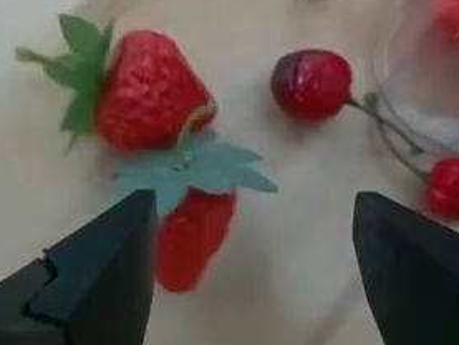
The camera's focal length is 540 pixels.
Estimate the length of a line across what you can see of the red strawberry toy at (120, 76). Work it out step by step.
Real size ≈ 3.8 cm
Edge pixels: (64, 116), (173, 40)
Size in pixels = √((173 - 64)² + (116 - 40)²) = 133 px
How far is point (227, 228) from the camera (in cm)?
15.4
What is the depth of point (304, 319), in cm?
14.8
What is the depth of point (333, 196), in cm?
16.0
